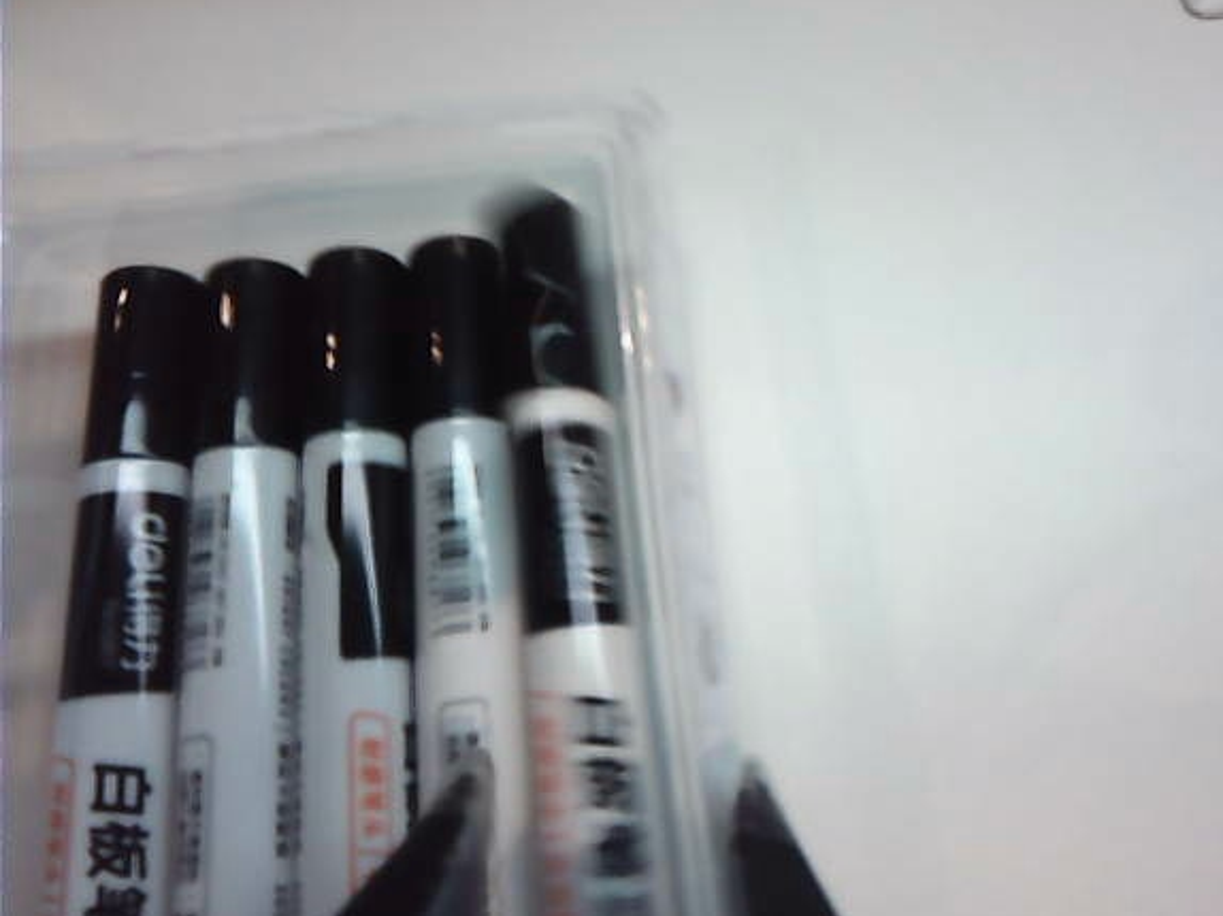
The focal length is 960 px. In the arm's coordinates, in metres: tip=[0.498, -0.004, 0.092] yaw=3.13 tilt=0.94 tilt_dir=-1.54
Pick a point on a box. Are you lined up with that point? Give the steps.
Box: at (648, 288)
Where the gripper would land if lowered vertically: (636, 820)
Offset right in the image ~ -0.003 m
Offset up in the image ~ 0.085 m
Image right, in the arm's axes = (cos(yaw), sin(yaw)) = (cos(3.13), sin(3.13)) = (-1.000, 0.012)
Image up, in the arm's axes = (-sin(yaw), cos(yaw)) = (-0.012, -1.000)
Move = offset right * image right + offset up * image up = -0.003 * (-1.000, 0.012) + 0.085 * (-0.012, -1.000) = (0.002, -0.085) m
New position = tip + move = (0.498, -0.004) + (0.002, -0.085) = (0.500, -0.089) m
Length of the move = sqrt(0.002**2 + (-0.085)**2) = 0.085 m
Lined up (within 0.02 m)? 0.085 >= 0.02, so no
